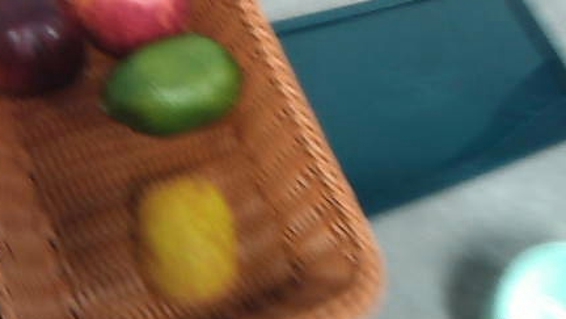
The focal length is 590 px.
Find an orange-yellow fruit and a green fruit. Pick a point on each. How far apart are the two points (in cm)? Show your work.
Orange-yellow fruit: at (189, 238), depth ≈ 31.4 cm
Green fruit: at (174, 82), depth ≈ 34.3 cm
Offset across the image ≈ 8.9 cm
Depth offset = 34.3 - 31.4 = 2.9 cm
Total distance = √(offset across the image² + depth offset²) = √(8.9² + 2.9²) = 9.4 cm
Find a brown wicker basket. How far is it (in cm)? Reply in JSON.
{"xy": [321, 219], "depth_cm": 35.0}
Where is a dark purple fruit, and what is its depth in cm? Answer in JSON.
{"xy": [26, 38], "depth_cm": 32.8}
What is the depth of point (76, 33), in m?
0.35
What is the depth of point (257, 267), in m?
0.37
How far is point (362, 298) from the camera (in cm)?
32.1
